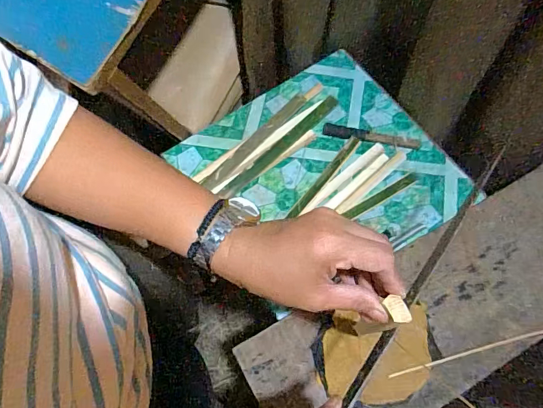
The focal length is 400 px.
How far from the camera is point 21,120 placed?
0.287 metres

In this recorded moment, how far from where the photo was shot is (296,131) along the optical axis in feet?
2.338

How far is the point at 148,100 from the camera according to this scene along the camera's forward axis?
55.9cm

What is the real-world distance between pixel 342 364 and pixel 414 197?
305 millimetres

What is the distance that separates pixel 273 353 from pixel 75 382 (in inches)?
14.53

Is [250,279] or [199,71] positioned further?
[199,71]

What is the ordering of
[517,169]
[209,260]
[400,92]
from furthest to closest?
[400,92]
[517,169]
[209,260]

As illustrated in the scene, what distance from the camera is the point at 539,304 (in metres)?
0.606

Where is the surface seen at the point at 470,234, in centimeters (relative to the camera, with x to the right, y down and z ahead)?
(32.0, 4.9, 63.8)

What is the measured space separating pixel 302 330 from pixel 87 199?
390 mm

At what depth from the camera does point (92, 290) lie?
0.996 feet

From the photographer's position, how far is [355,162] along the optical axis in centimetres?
69.3

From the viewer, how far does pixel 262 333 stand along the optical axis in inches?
23.17

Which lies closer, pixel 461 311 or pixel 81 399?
pixel 81 399

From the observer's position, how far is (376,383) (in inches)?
21.57

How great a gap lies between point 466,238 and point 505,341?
0.159m

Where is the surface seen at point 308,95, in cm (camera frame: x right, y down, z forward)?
(6.9, -19.9, 72.9)

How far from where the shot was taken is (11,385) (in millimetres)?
203

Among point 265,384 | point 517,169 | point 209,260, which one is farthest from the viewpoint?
point 517,169

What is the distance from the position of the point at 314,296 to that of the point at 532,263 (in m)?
0.523

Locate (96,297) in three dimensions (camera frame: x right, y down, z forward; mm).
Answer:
(-134, 72, 304)

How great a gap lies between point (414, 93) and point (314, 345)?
0.486m

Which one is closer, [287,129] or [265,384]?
[265,384]
